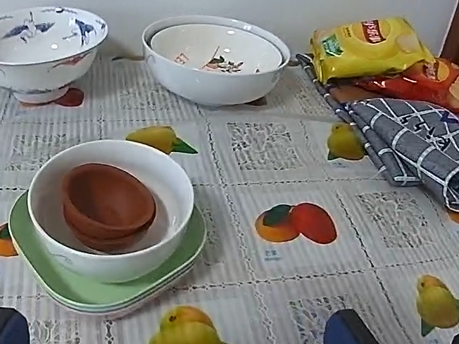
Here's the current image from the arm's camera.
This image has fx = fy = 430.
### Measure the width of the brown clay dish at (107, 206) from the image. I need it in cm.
Just about 7.3 cm.

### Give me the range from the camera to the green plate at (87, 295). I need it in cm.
29.7 cm or so.

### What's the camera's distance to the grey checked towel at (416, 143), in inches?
Approximately 17.0 in.

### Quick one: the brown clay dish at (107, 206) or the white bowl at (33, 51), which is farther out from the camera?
The farther one is the white bowl.

